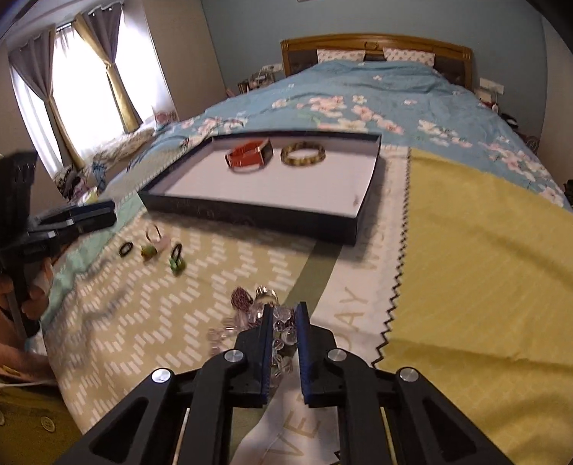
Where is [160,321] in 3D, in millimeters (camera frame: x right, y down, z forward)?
(-105, 71, 164)

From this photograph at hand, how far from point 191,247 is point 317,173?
169mm

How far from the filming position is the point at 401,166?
267 mm

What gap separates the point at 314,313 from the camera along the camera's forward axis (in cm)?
15.0

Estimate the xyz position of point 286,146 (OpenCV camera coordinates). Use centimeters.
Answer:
(0.1, -13.5, 34.8)

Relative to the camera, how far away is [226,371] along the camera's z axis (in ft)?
0.202

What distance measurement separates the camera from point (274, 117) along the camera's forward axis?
648 millimetres

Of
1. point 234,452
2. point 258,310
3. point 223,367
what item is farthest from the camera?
point 258,310

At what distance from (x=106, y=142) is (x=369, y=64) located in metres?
2.626

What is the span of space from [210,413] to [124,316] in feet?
0.614

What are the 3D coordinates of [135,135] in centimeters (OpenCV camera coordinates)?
(-147.9, -100.1, 184.2)

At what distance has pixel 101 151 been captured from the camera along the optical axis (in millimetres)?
1676

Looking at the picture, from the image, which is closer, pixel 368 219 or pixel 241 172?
pixel 368 219

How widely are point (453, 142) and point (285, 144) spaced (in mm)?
531

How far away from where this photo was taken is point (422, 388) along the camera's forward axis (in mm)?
49

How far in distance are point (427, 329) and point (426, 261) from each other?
0.061m

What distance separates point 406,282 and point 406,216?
0.077 metres

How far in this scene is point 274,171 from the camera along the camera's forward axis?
30.3 cm

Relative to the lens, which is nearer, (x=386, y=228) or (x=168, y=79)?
(x=386, y=228)

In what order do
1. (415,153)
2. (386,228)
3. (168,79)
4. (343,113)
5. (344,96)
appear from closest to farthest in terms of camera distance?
(386,228) → (415,153) → (343,113) → (344,96) → (168,79)

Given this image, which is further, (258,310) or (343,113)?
(343,113)

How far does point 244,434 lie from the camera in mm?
94

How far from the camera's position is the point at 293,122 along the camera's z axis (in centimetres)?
59.0
